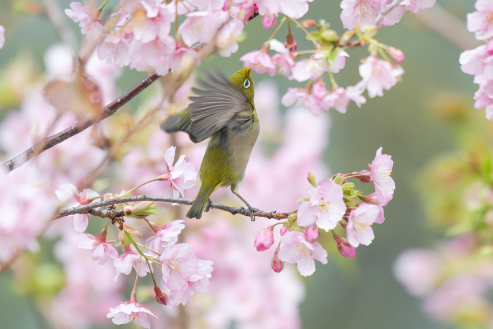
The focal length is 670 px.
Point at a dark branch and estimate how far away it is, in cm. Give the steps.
Pixel: (158, 199)
Edges: (59, 211), (294, 211)
Span in pixels = 294 - 59 = 235 px
Physical span ≈ 14.0 cm
Depth = focal length × physical span / span in pixels = 670 × 14.0 / 235 = 39.9 cm
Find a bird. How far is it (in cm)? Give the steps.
Pixel: (223, 129)
Edges: (199, 218), (223, 75)
Span in pixels = √((223 - 199)² + (218 - 75)²) = 145 px
Physical span ≈ 11.4 cm
Depth = focal length × physical span / span in pixels = 670 × 11.4 / 145 = 52.7 cm
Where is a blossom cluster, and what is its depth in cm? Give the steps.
Pixel: (327, 65)
Edges: (240, 59), (403, 72)
Span in pixels = √((403 - 240)² + (72 - 59)²) = 164 px
Physical span ≈ 11.7 cm
Depth = focal length × physical span / span in pixels = 670 × 11.7 / 164 = 47.8 cm
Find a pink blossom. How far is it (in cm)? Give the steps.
Pixel: (382, 177)
Edges: (380, 147), (385, 205)
Span in pixels = √((385 - 380)² + (205 - 147)²) = 58 px
Physical span ≈ 3.6 cm
Depth = focal length × physical span / span in pixels = 670 × 3.6 / 58 = 41.6 cm
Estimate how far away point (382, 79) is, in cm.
48.9
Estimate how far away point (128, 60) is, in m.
0.42
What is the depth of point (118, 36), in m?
0.42
